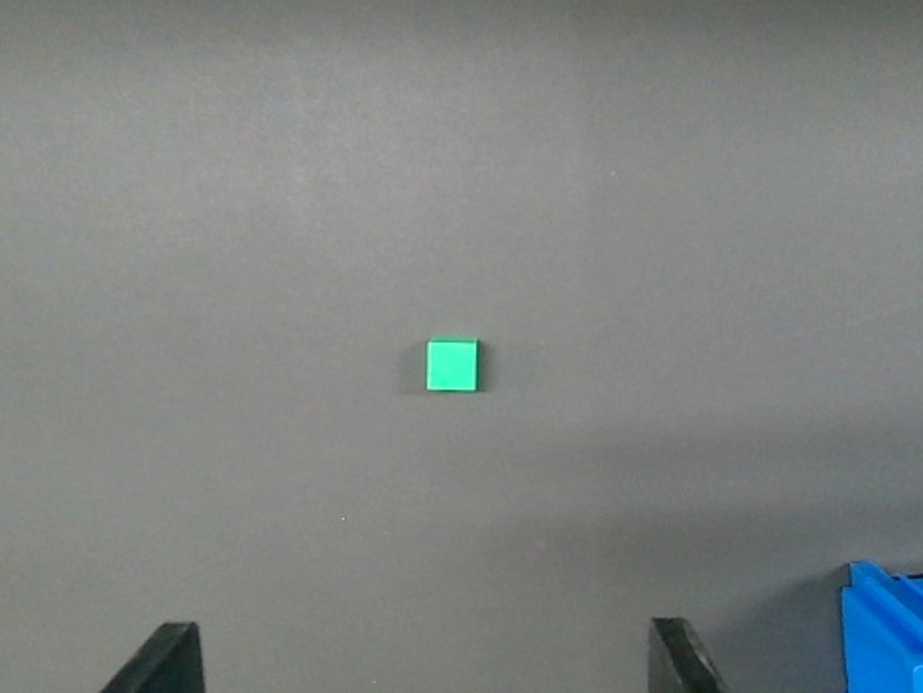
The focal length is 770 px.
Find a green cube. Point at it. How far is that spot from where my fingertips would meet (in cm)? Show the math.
Where the fingertips would meet: pixel (428, 671), depth ≈ 16.4 cm
Green cube: pixel (451, 359), depth ≈ 55.7 cm
Forward = object depth - fingertip depth = 55.7 - 16.4 = 39.3 cm
Right of the fingertips ≈ -0.8 cm
Down from the fingertips ≈ -7.9 cm
Straight-line distance = √(forward² + right² + down²) = √(39.3² + (-0.8)² + (-7.9)²) = 40.1 cm
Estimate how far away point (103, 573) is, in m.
0.63
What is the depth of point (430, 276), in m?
0.58
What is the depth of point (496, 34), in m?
0.55
